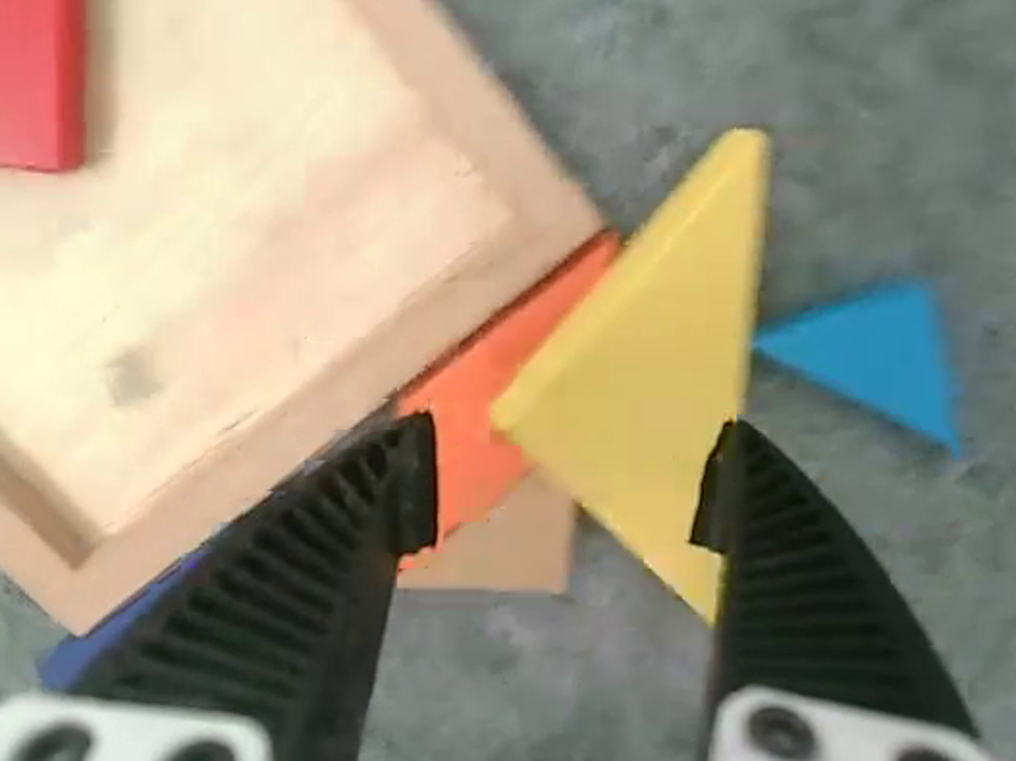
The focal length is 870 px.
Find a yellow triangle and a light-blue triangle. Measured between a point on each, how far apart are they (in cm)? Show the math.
Yellow triangle: at (644, 355), depth ≈ 15.1 cm
Light-blue triangle: at (868, 355), depth ≈ 16.4 cm
Gap in the image plane ≈ 4.4 cm
Depth gap = 16.4 - 15.1 = 1.3 cm
Distance = √(gap in the image plane² + depth gap²) = √(4.4² + 1.3²) = 4.6 cm
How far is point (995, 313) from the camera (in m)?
0.174
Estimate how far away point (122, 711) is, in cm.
7.4
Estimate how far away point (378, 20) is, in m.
0.143
